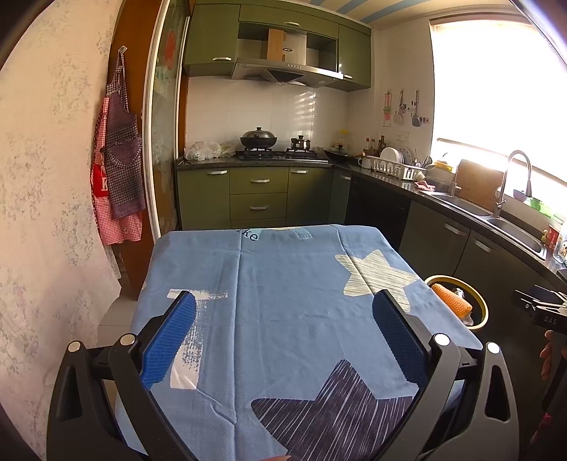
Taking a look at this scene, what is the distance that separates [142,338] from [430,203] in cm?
115.3

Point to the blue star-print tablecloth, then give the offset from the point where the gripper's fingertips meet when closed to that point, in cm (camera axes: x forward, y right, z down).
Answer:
[284, 284], offset (28.4, 0.6, 6.2)

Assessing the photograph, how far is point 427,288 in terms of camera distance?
0.402 m

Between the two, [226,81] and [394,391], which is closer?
[394,391]

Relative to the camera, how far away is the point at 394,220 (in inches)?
45.22

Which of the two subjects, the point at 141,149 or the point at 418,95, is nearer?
the point at 141,149

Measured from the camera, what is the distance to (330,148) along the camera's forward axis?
198.4cm

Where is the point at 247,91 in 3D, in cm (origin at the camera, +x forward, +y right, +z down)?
(173.7, -31.9, -135.7)

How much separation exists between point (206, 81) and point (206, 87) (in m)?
0.065

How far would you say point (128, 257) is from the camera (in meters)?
1.039

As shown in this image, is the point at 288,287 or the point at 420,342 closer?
the point at 420,342

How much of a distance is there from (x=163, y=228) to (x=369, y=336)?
3.904ft

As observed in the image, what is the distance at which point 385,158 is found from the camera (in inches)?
61.16

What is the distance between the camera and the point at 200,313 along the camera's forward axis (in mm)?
328

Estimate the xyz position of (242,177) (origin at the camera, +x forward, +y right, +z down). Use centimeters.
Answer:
(158.9, -28.7, -42.4)

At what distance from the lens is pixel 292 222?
1.858 meters

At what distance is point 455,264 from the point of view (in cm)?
75.4

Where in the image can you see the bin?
[480,307]

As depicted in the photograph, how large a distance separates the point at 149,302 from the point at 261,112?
2.008 metres
